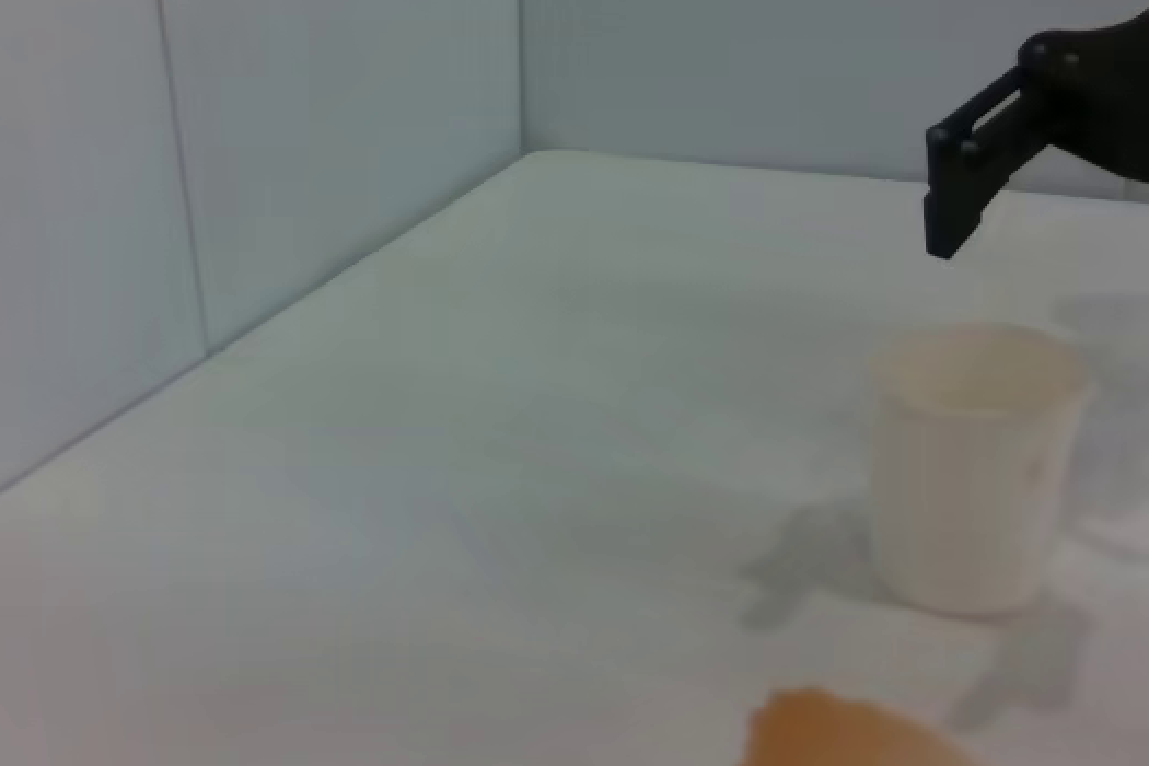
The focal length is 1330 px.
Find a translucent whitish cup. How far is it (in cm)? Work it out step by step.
Location: (961, 392)
Edges: (975, 614), (984, 328)
Span in pixels = √((984 - 975)² + (614 - 328)²) = 286 px
Actual span ≈ 9.8 cm
Depth = focal length · actual span / span in pixels = 1330 · 9.8 / 286 = 45.6 cm
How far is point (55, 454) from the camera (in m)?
0.57
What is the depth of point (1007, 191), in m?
0.84
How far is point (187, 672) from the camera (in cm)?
43.4
